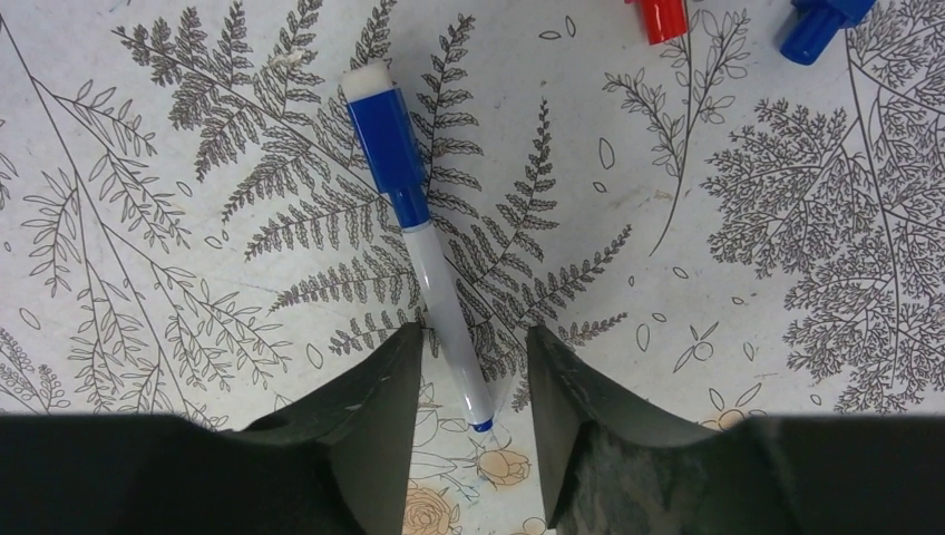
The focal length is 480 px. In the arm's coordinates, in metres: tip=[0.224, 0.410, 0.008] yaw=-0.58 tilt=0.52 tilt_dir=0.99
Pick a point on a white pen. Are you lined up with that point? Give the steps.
White pen: pixel (376, 99)
Spot straight below the gripper: (474, 332)
Error right in the image ≈ -0.022 m
Error up in the image ≈ 0.069 m
Image right, in the arm's axes = (cos(yaw), sin(yaw)) = (cos(-0.58), sin(-0.58)) = (0.836, -0.548)
Image up, in the arm's axes = (-sin(yaw), cos(yaw)) = (0.548, 0.836)
Move = error right × image right + error up × image up = -0.022 × (0.836, -0.548) + 0.069 × (0.548, 0.836) = (0.019, 0.070) m
Goal = tip + move = (0.224, 0.410) + (0.019, 0.070) = (0.243, 0.480) m
Distance to move = √(0.019² + 0.070²) = 0.073 m
Lined up (within 0.02 m)? 0.073 ≥ 0.02, so no
